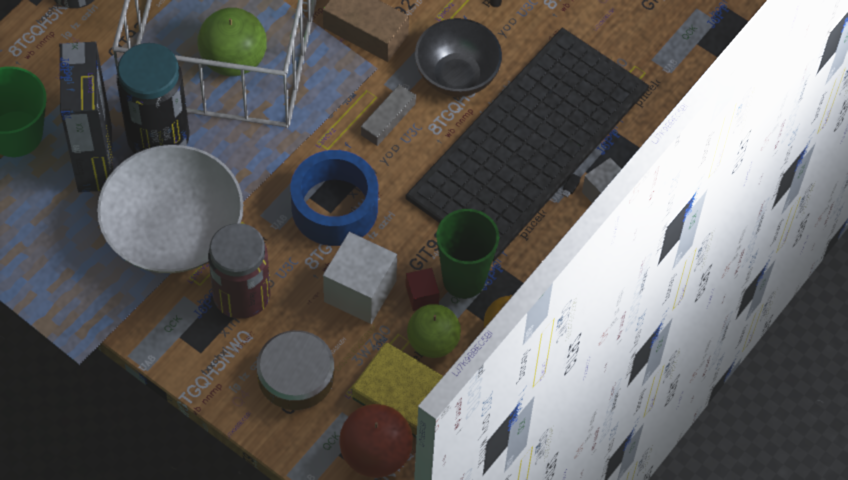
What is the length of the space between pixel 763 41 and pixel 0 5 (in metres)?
1.746

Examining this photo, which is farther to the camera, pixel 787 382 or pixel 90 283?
pixel 787 382

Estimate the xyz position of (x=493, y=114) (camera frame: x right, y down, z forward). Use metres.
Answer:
(0.082, -0.148, 2.663)

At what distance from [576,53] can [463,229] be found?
1.011ft

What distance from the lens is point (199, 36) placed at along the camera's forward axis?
2.660m

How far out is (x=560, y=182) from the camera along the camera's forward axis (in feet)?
8.615

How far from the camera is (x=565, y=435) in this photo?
2.534 metres

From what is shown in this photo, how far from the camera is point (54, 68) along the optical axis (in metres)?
2.698

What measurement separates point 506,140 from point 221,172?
336mm

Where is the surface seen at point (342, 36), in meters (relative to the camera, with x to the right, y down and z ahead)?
(-0.098, -0.245, 2.725)

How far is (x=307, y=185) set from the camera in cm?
261.2

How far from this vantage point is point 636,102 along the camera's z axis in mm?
2692

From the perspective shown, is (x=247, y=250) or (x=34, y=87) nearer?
(x=247, y=250)

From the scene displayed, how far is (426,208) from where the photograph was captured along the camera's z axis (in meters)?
2.606

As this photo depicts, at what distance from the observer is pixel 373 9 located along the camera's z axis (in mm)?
2700

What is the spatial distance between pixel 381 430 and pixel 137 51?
1.678 feet

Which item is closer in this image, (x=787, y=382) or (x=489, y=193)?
(x=489, y=193)
